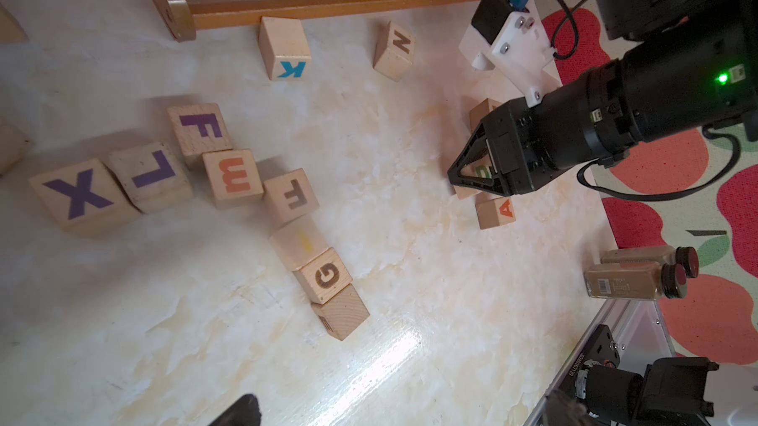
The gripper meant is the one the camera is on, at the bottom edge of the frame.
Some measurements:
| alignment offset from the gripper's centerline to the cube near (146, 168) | 15 cm left, 5 cm up |
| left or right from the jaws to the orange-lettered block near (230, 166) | Left |
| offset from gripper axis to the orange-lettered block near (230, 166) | 11 cm left, 5 cm up |
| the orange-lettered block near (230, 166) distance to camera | 19 cm |
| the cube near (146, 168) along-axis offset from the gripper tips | 10 cm |
